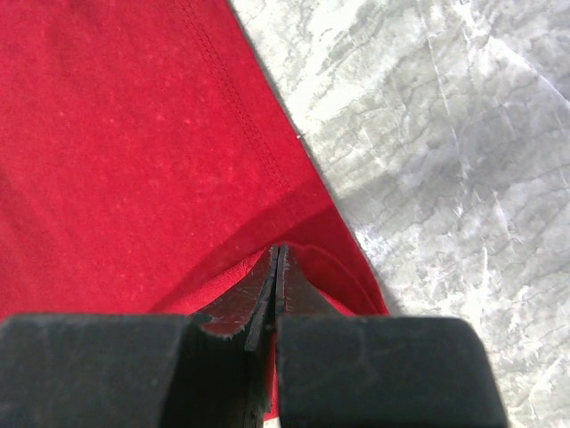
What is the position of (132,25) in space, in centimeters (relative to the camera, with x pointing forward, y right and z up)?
(18.1, -8.4, 9.8)

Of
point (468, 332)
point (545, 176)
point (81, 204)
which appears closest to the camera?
point (468, 332)

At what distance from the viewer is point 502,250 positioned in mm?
169

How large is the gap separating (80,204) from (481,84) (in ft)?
0.78

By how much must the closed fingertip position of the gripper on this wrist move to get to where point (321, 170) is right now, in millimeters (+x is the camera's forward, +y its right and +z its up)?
(31, 21, 40)

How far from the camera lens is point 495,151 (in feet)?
0.51

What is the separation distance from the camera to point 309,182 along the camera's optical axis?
0.18 metres

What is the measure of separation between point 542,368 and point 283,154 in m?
0.18

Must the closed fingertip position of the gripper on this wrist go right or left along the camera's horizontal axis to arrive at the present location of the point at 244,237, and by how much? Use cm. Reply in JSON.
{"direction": "left", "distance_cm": 2.2}

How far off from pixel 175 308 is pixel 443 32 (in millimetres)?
219

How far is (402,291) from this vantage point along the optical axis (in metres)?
0.19

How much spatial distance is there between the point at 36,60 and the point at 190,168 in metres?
0.11

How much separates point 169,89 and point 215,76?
0.03 meters

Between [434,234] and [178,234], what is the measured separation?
0.479ft

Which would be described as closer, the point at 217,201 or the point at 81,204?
the point at 217,201

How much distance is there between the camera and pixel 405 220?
0.580 feet

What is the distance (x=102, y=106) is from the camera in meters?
0.20

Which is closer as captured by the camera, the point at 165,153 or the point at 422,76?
the point at 422,76

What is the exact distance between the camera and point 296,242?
0.636 ft

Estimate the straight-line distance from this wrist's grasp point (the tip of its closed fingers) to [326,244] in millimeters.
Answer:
46

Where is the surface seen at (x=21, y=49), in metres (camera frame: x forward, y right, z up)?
(0.203, -0.159, 0.095)

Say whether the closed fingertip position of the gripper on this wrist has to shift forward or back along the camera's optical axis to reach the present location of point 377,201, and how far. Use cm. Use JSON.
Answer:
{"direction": "forward", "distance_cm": 2.8}

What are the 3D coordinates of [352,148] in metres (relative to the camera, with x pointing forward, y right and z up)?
(0.173, 0.030, 0.031)

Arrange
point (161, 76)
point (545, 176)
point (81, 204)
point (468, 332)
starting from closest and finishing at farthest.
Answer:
point (468, 332) < point (545, 176) < point (161, 76) < point (81, 204)

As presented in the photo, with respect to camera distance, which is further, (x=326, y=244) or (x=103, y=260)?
(x=103, y=260)

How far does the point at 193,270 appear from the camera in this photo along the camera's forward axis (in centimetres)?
21.9

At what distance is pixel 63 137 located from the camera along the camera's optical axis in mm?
214
